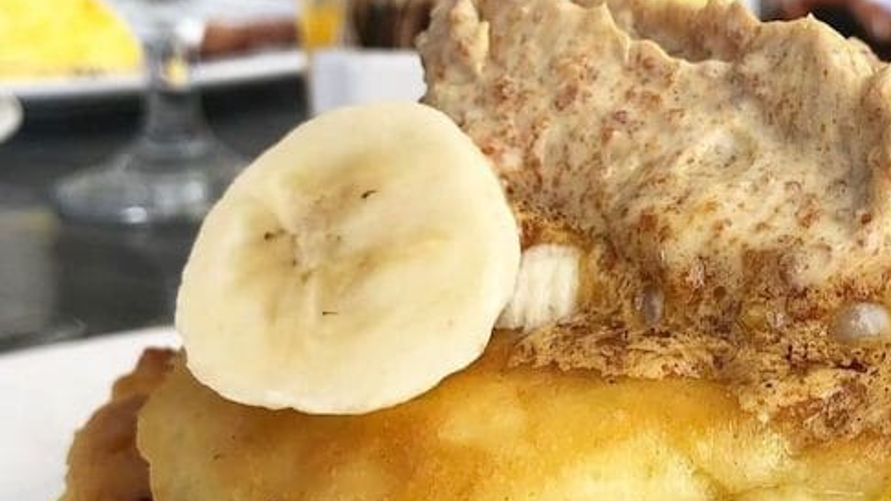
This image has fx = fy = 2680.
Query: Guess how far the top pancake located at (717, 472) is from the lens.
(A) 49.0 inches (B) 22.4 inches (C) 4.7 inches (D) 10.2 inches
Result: D
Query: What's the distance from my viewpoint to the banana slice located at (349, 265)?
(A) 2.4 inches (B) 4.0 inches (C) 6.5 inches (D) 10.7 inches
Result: D
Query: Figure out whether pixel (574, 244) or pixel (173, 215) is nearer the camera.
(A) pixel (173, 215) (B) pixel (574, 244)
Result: B
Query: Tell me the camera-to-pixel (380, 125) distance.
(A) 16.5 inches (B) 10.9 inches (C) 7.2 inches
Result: B
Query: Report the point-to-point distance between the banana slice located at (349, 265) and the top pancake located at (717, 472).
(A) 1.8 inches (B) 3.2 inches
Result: A
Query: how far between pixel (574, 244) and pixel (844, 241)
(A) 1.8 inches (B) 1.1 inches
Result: B
